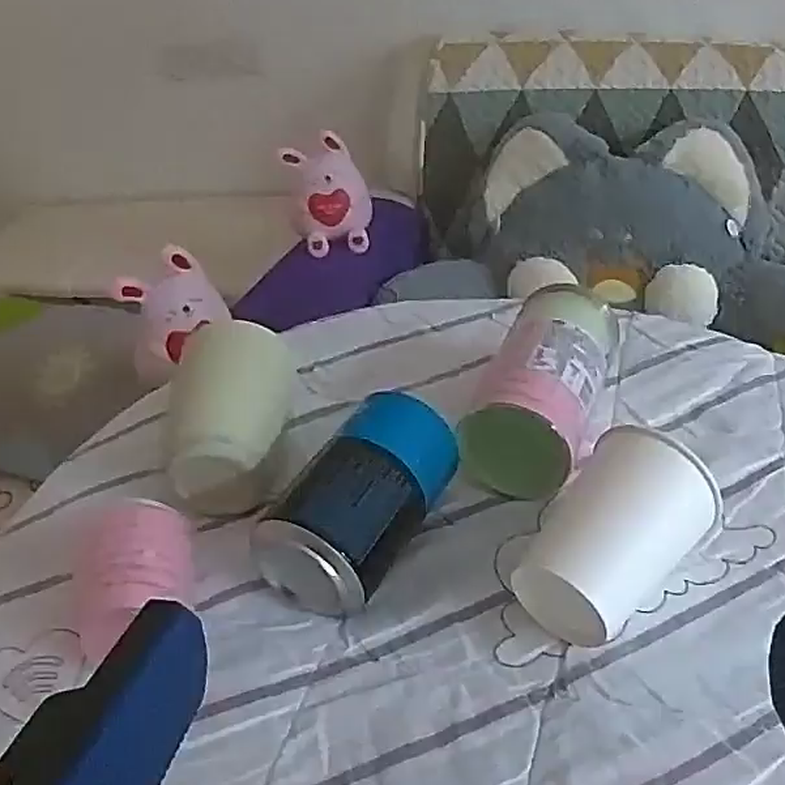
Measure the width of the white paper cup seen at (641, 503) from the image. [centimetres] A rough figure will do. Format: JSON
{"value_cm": 6}
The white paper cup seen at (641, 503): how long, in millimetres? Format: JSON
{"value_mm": 105}
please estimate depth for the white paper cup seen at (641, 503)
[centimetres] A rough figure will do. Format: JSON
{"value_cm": 35}
